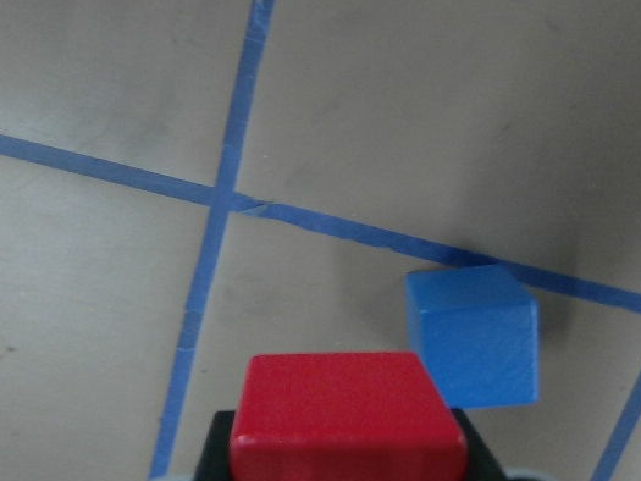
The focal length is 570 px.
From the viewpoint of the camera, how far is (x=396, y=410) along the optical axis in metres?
0.135

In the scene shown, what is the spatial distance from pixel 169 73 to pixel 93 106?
40mm

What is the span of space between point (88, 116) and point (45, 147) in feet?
0.088

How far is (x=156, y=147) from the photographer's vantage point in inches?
10.64

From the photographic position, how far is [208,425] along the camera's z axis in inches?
12.15

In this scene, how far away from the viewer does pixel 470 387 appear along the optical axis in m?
0.245

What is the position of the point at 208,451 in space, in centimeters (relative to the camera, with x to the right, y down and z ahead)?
(-2.6, 4.9, 13.2)

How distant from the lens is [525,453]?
1.027ft

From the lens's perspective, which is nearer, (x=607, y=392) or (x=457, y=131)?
(x=457, y=131)

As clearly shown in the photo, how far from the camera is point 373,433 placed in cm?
12.5

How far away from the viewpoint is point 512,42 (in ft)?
0.850

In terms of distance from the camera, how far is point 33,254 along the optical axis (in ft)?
0.931

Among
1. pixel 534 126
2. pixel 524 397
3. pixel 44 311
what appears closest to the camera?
pixel 524 397

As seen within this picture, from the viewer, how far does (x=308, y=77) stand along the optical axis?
26.3 centimetres

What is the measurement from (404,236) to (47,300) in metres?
0.188

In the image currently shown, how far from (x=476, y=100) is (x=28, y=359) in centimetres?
26.5

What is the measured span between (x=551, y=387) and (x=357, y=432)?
213 mm

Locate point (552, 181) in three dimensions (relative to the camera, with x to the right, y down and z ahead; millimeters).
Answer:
(110, -28, 275)

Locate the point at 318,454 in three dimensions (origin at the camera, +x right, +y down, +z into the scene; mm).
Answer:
(-1, 46, 122)

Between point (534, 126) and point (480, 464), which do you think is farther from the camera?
point (534, 126)

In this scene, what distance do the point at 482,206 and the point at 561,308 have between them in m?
0.067

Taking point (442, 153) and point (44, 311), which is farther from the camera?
point (44, 311)

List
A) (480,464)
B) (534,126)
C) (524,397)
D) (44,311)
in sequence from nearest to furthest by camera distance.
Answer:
(480,464)
(524,397)
(534,126)
(44,311)
